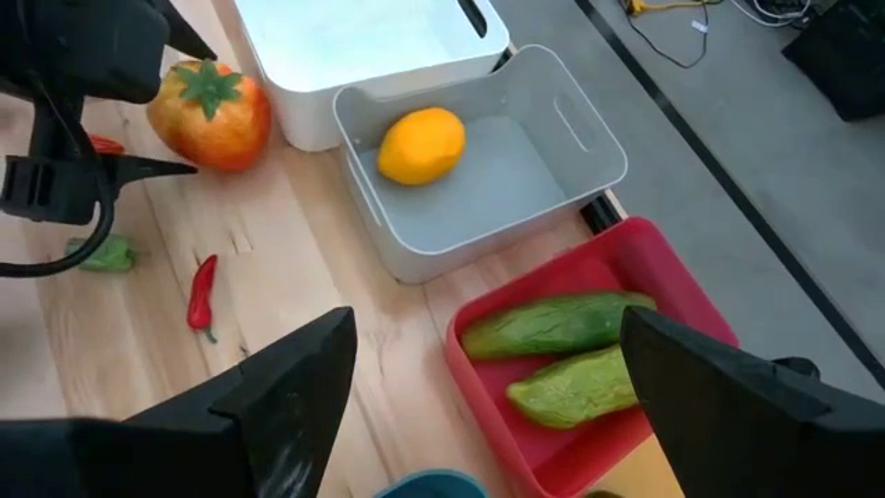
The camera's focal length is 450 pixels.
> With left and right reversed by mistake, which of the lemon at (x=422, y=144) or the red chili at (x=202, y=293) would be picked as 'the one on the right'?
The red chili
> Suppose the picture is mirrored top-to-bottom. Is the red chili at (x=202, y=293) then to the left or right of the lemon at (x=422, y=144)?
Left
